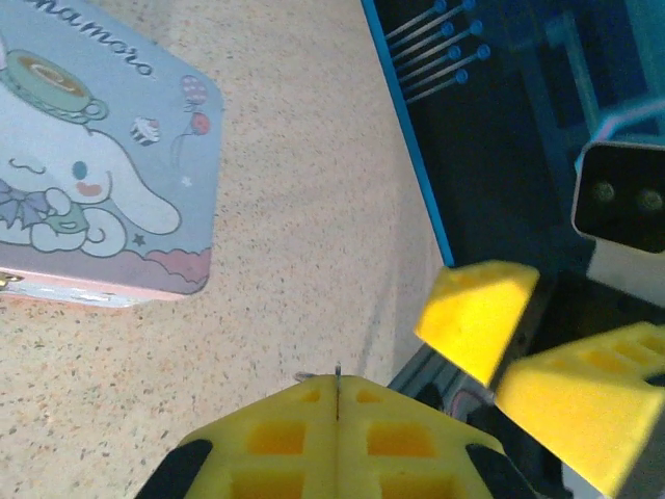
- the depth at pixel (164, 145)?
- 201 millimeters
- Is it pixel (112, 207) or pixel (286, 370) that's closer to the camera?
- pixel (112, 207)
- Camera-to-pixel (464, 435) range?
- 65 millimeters
- Of pixel (644, 126) and pixel (551, 290), which sits deeper in the scene?
- pixel (644, 126)
